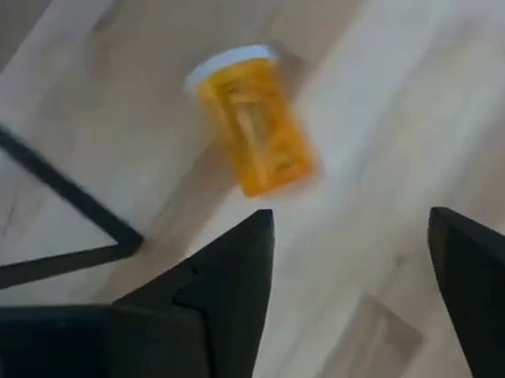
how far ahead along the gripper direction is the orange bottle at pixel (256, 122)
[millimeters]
116 mm
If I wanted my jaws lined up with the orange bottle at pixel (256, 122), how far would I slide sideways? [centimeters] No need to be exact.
left 4 cm
